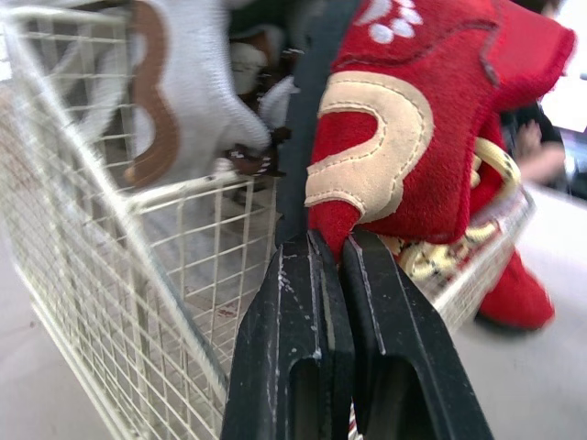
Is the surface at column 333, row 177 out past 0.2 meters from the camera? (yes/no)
no
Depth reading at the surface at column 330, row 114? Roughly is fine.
The scene depth at the surface at column 330, row 114 is 0.10 meters.
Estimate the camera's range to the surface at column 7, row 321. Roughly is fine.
The scene depth at the surface at column 7, row 321 is 0.21 meters.
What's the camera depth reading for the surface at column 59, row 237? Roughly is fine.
The scene depth at the surface at column 59, row 237 is 0.16 meters.
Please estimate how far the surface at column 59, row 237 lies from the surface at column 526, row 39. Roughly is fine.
In the real scene, the surface at column 59, row 237 and the surface at column 526, row 39 are separated by 0.18 meters, point to point.
